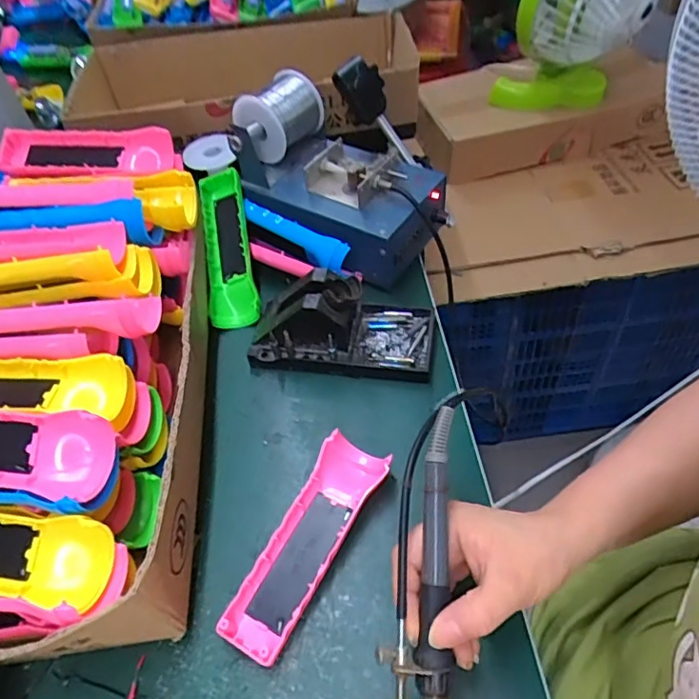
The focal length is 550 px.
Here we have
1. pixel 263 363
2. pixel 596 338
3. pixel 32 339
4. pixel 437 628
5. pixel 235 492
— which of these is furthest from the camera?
pixel 596 338

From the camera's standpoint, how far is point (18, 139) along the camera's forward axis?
51.7 cm

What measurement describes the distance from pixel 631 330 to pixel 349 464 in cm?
74.1

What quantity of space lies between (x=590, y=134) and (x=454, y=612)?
2.753 feet

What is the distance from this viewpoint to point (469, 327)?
937 mm

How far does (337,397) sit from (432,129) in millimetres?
645

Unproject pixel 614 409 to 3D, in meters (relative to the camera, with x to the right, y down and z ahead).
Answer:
(0.562, 0.126, 1.158)

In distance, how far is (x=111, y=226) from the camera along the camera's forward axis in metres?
0.414

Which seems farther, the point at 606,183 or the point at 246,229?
the point at 606,183

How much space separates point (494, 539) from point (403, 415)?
169 mm

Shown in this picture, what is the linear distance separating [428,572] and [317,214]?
342mm

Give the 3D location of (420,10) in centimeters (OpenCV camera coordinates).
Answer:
(17.8, -84.9, 137.1)

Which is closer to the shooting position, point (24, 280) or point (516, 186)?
point (24, 280)

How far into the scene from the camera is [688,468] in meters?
0.328

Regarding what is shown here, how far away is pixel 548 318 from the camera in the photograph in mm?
917

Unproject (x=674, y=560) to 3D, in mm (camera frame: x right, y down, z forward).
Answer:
(229, 148, 384)

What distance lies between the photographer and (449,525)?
304mm

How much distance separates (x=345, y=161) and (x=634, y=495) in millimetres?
391

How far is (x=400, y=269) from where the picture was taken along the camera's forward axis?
0.533 metres

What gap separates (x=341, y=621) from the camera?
1.160ft

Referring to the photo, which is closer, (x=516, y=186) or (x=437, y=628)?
(x=437, y=628)

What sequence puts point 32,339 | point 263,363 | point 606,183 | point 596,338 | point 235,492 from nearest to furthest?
point 32,339, point 235,492, point 263,363, point 606,183, point 596,338

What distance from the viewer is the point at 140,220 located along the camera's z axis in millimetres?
423
